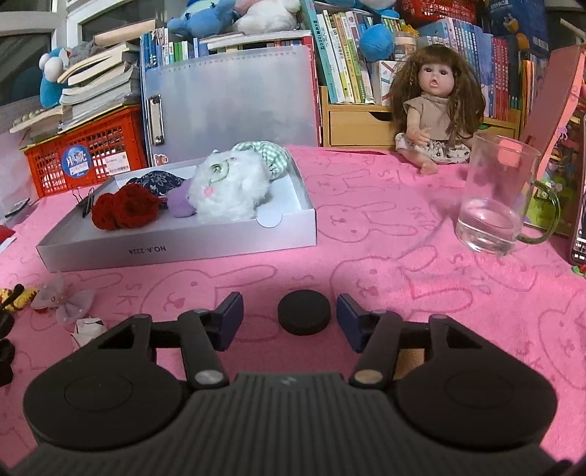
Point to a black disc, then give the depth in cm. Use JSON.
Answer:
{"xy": [304, 312], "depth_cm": 16.3}

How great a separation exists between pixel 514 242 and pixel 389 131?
36.9cm

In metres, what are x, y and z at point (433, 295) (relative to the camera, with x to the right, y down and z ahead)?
(0.103, 0.044, 0.173)

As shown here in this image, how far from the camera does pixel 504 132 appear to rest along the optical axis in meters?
0.470

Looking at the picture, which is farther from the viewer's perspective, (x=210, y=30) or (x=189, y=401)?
(x=210, y=30)

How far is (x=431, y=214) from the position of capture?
0.276 meters

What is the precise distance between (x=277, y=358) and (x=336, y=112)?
0.469 m

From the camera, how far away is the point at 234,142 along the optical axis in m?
0.492

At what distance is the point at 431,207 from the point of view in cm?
29.0

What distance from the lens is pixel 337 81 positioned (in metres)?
0.510

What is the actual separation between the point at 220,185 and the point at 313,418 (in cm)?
23.4

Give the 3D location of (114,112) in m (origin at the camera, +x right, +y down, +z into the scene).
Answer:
(-0.347, -0.239, 0.419)

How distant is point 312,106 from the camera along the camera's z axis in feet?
1.536

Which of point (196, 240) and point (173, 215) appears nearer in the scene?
point (196, 240)

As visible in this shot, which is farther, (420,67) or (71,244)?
(420,67)

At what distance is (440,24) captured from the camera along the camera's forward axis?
39.5 cm

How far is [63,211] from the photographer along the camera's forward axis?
1.243ft

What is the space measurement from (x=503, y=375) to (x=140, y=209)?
329 millimetres

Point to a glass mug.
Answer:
(494, 198)
